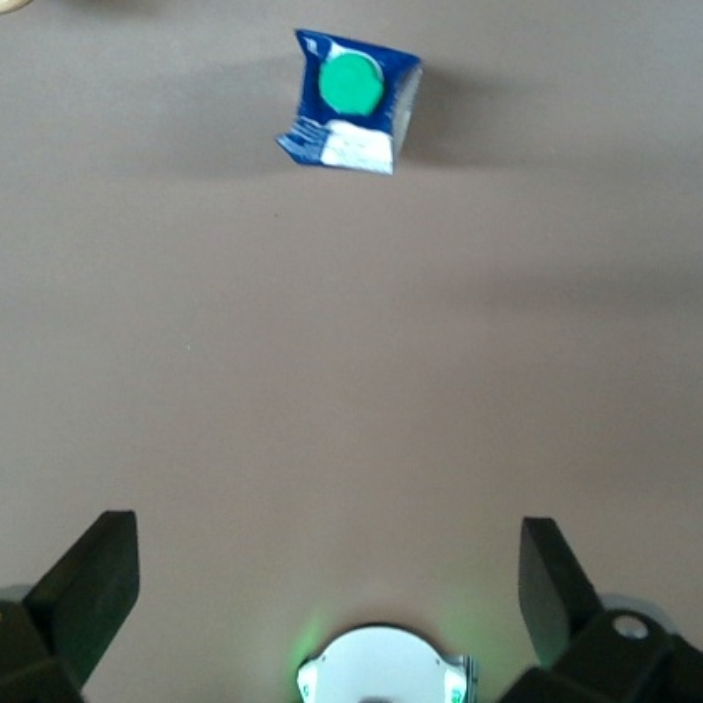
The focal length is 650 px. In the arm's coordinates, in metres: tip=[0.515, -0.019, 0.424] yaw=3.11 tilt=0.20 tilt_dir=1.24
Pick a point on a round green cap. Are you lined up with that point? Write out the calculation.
Round green cap: at (353, 81)
Spot straight below the gripper: (387, 242)
Error right in the image ≈ -0.009 m
Error up in the image ≈ 0.125 m
Image right, in the arm's axes = (cos(yaw), sin(yaw)) = (cos(3.11), sin(3.11)) = (-1.000, 0.032)
Image up, in the arm's axes = (-sin(yaw), cos(yaw)) = (-0.032, -1.000)
Move = error right × image right + error up × image up = -0.009 × (-1.000, 0.032) + 0.125 × (-0.032, -1.000) = (0.005, -0.125) m
Goal = tip + move = (0.515, -0.019) + (0.005, -0.125) = (0.520, -0.144) m
Distance to move = √(0.005² + (-0.125)²) = 0.125 m
Lined up (within 0.02 m)? 0.125 ≥ 0.02, so no
